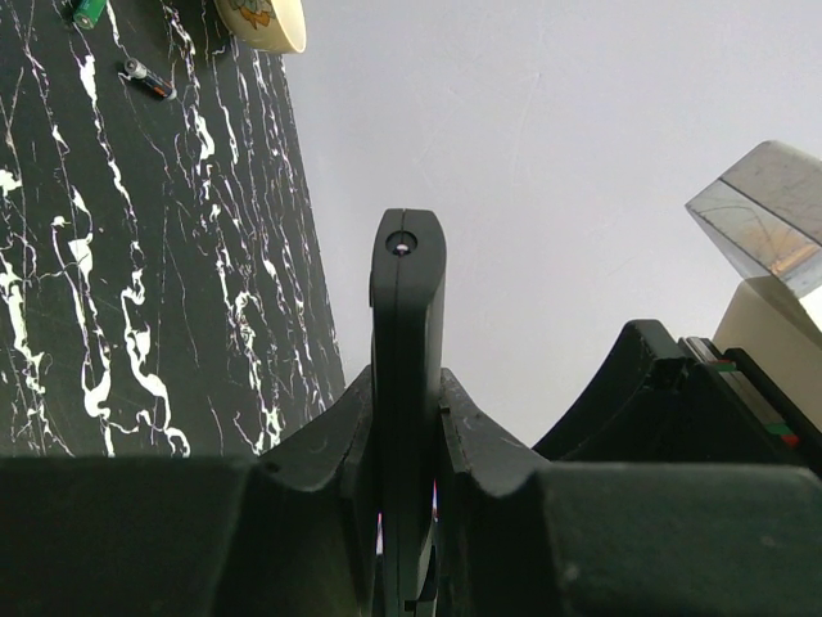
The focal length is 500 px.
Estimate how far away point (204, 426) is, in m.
0.349
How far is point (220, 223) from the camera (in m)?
0.417
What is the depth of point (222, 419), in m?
0.373
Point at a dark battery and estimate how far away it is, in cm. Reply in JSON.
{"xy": [135, 70], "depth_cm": 32.2}
